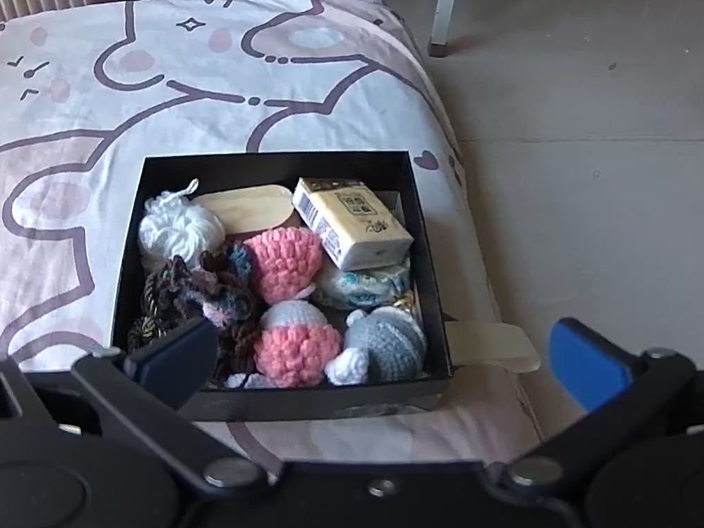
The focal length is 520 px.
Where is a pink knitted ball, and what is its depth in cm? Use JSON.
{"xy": [282, 259], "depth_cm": 32.8}
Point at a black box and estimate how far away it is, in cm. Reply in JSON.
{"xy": [131, 262], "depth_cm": 30.7}
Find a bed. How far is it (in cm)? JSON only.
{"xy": [27, 128], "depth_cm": 45.5}
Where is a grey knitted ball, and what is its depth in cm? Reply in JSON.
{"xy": [388, 339], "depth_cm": 30.6}
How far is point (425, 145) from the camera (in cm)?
50.6
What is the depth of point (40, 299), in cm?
34.1
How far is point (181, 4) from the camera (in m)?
0.610
